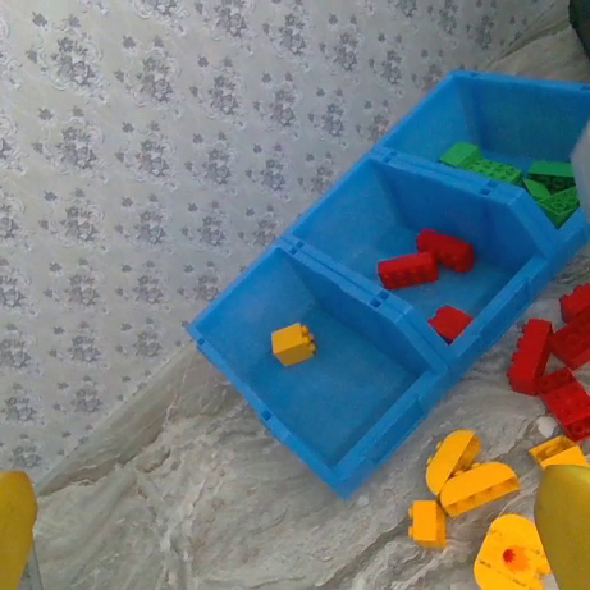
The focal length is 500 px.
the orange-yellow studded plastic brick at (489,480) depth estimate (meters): 0.406
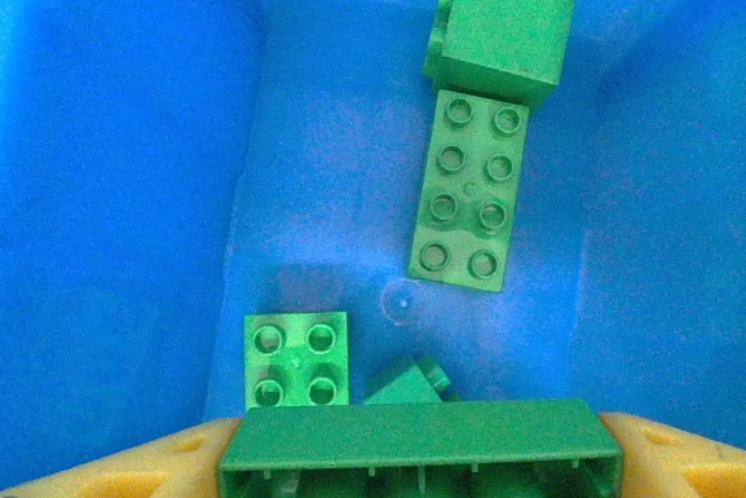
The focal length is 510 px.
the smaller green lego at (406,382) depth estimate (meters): 0.151
